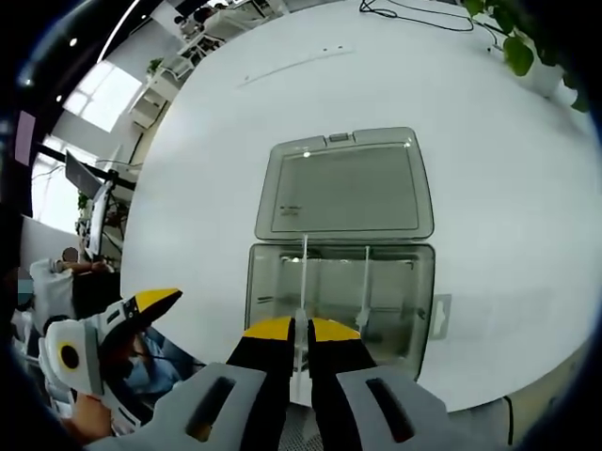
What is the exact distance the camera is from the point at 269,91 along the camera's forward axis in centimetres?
30.9

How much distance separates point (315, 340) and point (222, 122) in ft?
1.356

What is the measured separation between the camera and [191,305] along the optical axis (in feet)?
0.877

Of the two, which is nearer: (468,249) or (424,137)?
(468,249)

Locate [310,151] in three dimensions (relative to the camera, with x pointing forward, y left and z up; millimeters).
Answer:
(208, -10, 86)

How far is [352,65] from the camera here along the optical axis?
248 millimetres

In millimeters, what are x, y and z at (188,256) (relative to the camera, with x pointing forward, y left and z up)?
(291, 189, -44)

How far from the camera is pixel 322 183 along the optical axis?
0.194 meters

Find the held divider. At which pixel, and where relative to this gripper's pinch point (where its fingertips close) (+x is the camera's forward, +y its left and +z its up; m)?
(304, 273), offset (0.074, 0.002, 0.017)

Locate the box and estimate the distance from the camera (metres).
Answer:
[414, 302], 0.154 metres

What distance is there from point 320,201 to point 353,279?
82 mm

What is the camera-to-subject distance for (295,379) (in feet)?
0.589

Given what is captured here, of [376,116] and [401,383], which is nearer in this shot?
[401,383]

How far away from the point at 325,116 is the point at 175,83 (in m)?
3.725

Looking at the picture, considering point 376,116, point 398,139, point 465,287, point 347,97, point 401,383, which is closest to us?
point 401,383

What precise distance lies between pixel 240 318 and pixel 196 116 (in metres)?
0.502

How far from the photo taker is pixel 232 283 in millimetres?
242

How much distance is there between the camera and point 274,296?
21.0 cm

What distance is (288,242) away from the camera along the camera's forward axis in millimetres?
180
